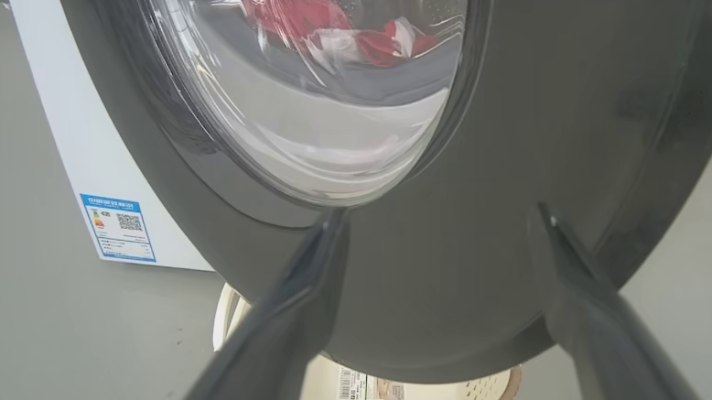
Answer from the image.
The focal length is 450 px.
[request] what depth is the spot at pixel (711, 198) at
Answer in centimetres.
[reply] 86.0 centimeters from the camera.
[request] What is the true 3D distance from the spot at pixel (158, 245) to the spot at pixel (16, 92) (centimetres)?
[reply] Estimated: 51.3 centimeters.
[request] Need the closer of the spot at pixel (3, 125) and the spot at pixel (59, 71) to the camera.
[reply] The spot at pixel (59, 71), by the look of it.
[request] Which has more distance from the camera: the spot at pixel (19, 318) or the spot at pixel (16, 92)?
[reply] The farther one is the spot at pixel (16, 92).
